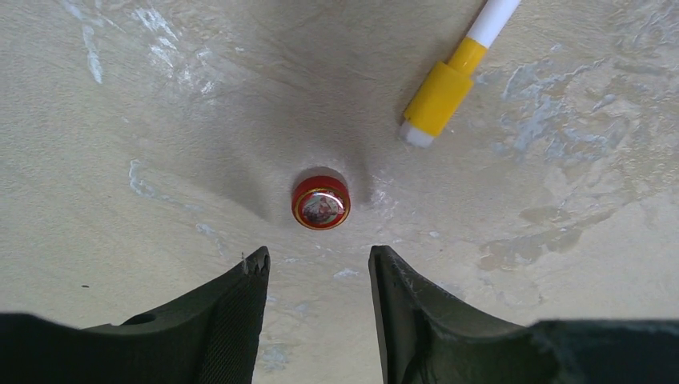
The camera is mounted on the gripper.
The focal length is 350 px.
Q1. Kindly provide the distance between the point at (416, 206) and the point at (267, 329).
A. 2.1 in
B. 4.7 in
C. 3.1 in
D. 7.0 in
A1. B

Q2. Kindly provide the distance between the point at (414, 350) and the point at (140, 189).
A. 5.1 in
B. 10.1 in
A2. A

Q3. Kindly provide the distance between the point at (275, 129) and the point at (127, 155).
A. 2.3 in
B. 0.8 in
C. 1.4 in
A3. A

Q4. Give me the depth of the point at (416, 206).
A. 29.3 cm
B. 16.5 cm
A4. B

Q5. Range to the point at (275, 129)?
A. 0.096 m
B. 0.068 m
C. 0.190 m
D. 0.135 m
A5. D

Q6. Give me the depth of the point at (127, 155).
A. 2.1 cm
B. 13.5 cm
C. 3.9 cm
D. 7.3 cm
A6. B

